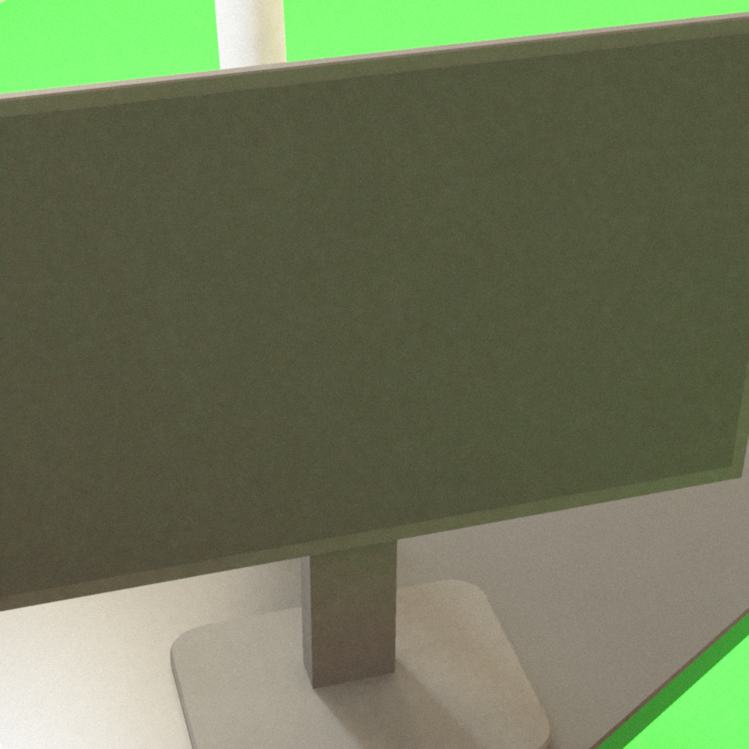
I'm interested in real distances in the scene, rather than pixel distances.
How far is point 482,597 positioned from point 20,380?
40.2cm

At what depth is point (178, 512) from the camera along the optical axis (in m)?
0.938

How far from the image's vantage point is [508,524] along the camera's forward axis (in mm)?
1212

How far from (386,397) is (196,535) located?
13.5 centimetres

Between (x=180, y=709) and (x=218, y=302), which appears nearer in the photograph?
(x=218, y=302)

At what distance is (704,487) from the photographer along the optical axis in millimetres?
1250

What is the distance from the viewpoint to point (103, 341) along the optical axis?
2.830 ft

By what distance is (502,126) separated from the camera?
0.859m

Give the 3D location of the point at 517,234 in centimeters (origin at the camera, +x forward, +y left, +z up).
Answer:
(89.8, -7.7, 7.6)

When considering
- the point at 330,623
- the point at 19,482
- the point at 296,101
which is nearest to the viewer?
the point at 296,101

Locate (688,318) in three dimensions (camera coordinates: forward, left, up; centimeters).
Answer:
(96.4, -18.3, 3.2)

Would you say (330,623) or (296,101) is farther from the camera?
(330,623)

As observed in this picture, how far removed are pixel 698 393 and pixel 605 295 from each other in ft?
0.344

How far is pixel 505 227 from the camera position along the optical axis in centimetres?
89.4

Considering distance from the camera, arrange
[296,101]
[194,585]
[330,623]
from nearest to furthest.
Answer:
[296,101]
[330,623]
[194,585]

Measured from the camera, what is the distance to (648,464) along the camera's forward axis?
1.019 m

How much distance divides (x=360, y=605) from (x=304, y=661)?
7.1cm

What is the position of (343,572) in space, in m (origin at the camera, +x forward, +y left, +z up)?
(1.011, 0.019, -0.121)

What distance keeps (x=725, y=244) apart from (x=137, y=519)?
0.368 meters

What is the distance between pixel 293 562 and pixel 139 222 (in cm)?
40.9

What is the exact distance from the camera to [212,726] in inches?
40.61

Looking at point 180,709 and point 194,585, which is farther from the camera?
point 194,585

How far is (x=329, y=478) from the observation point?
955mm
